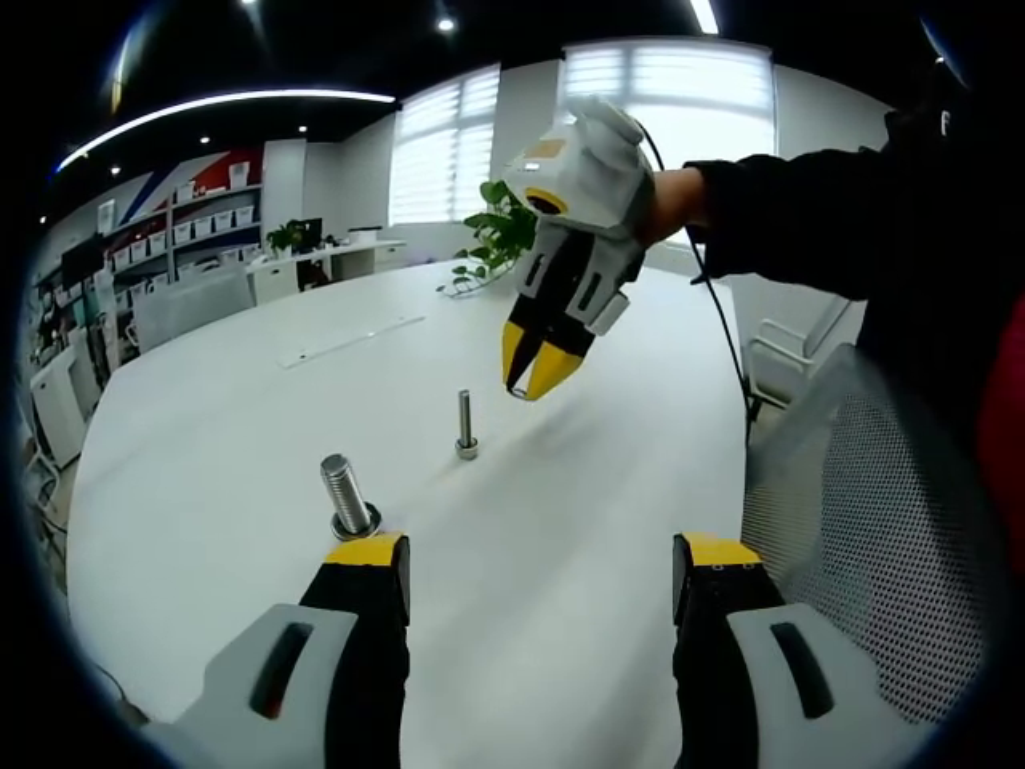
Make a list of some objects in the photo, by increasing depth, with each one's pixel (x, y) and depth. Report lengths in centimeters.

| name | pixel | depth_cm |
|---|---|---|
| large silver bolt | [354, 518] | 17.9 |
| large silver bolt | [466, 447] | 28.3 |
| green potted plant | [505, 231] | 84.3 |
| green potted plant | [287, 236] | 226.3 |
| white desk | [356, 260] | 293.6 |
| white window blind | [442, 149] | 304.2 |

